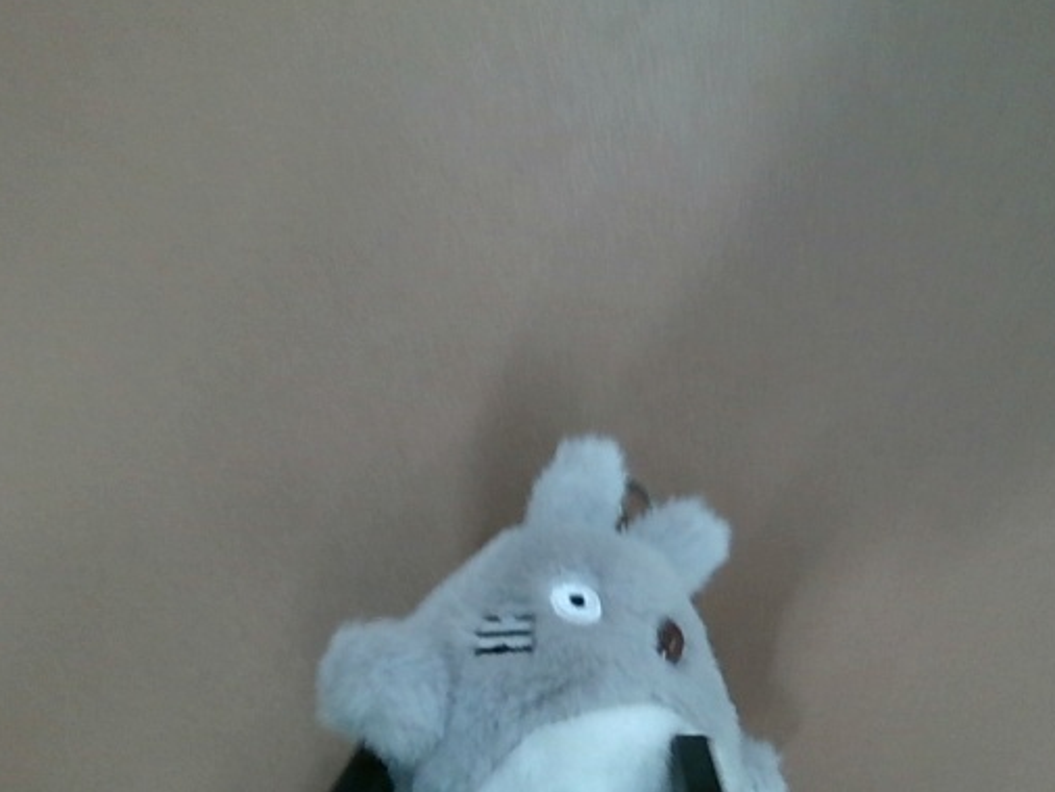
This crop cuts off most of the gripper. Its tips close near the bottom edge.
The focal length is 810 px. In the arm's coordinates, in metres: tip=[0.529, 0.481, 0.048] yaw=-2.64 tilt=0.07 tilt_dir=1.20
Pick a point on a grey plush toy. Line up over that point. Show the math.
Grey plush toy: pixel (551, 780)
Where the gripper would land: (533, 772)
Error right in the picture ≈ 0.006 m
Error up in the picture ≈ 0.016 m
Picture right, in the arm's axes = (cos(yaw), sin(yaw)) = (cos(-2.64), sin(-2.64)) = (-0.877, -0.481)
Picture up, in the arm's axes = (-sin(yaw), cos(yaw)) = (0.481, -0.877)
Move = error right * picture right + error up * picture up = 0.006 * (-0.877, -0.481) + 0.016 * (0.481, -0.877) = (0.002, -0.017) m
New position = tip + move = (0.529, 0.481) + (0.002, -0.017) = (0.531, 0.464) m
Length of the move = sqrt(0.002^2 + (-0.017)^2) = 0.017 m
Lined up before the move (within 0.02 m)? 0.017 < 0.02, so yes
